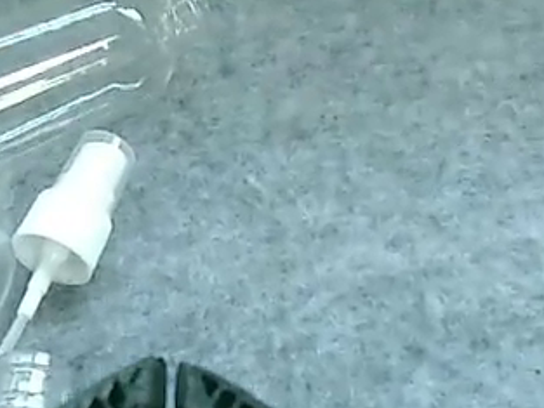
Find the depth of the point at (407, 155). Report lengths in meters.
0.240

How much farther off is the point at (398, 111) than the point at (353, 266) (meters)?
0.038

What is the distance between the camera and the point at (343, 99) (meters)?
0.256

